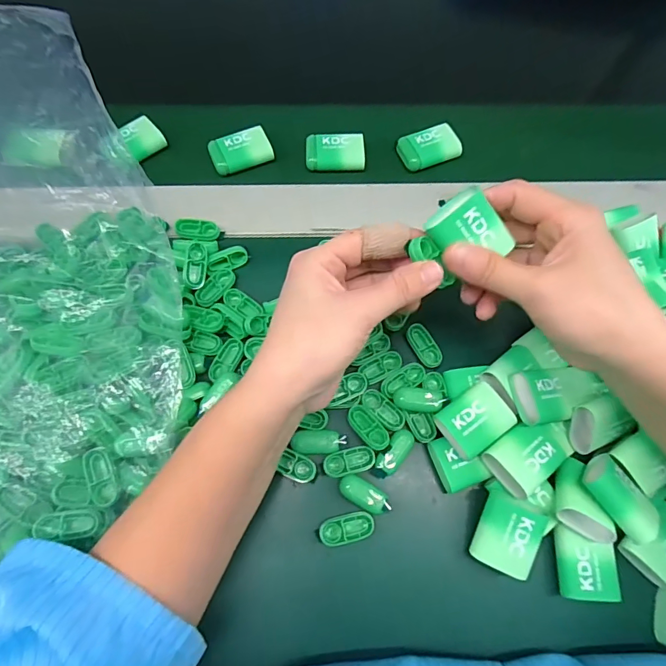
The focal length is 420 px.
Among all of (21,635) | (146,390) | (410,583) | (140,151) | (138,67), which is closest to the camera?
(21,635)

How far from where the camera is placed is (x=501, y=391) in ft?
0.90

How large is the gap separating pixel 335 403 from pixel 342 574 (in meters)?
0.11

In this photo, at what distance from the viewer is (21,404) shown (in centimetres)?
24.1

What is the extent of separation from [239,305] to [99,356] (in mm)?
97

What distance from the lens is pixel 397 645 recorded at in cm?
26.4

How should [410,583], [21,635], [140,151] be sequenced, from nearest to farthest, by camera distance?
[21,635] < [410,583] < [140,151]

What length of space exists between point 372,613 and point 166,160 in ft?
1.25

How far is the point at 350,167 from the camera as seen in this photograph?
1.205 feet

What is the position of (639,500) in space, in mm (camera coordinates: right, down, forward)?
(182, 100, 250)

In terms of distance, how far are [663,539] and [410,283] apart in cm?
23.0

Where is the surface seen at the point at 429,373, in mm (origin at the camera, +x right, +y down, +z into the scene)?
(69, 29, 299)

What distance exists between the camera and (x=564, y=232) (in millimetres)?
219

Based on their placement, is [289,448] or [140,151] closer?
[289,448]

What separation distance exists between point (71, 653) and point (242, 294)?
0.22 metres

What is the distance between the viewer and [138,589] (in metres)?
0.19

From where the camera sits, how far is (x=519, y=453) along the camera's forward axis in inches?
10.26

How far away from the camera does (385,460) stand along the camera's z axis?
0.912 feet

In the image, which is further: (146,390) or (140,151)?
(140,151)

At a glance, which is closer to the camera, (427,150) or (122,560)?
(122,560)

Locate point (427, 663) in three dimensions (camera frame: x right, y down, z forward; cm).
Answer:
(5.0, 17.6, 22.5)

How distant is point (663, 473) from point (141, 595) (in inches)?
11.68

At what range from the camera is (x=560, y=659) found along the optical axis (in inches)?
9.21
